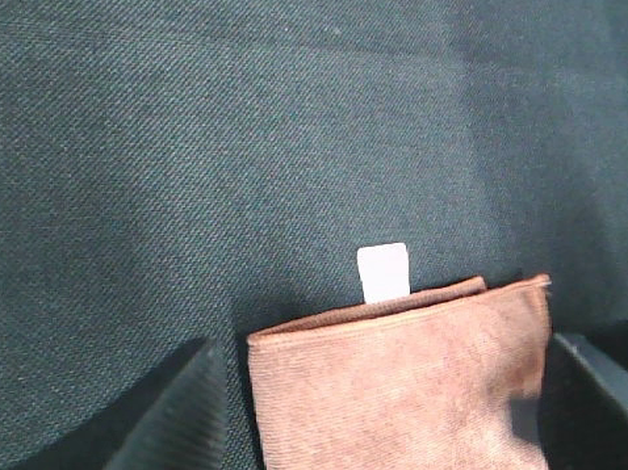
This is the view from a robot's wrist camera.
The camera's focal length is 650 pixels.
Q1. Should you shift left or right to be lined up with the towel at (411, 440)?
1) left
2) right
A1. 2)

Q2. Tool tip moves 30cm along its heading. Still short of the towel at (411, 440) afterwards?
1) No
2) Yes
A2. 1)

